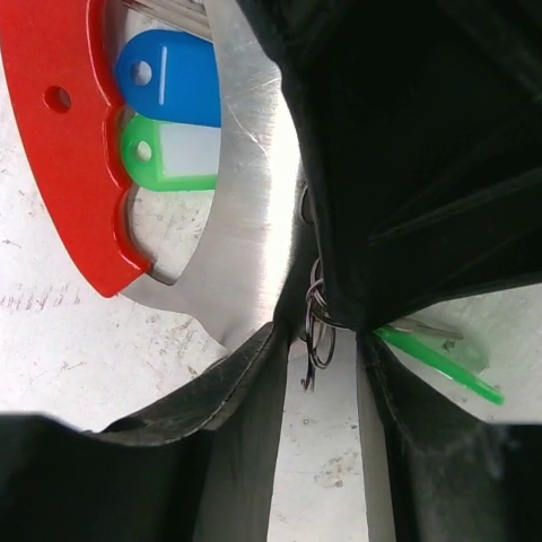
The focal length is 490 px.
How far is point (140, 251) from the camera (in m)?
0.150
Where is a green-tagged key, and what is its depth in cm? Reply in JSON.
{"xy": [168, 149], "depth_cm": 13.6}
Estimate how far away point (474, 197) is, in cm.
8.1
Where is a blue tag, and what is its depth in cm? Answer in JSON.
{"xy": [165, 70], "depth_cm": 12.4}
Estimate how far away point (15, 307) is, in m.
0.163
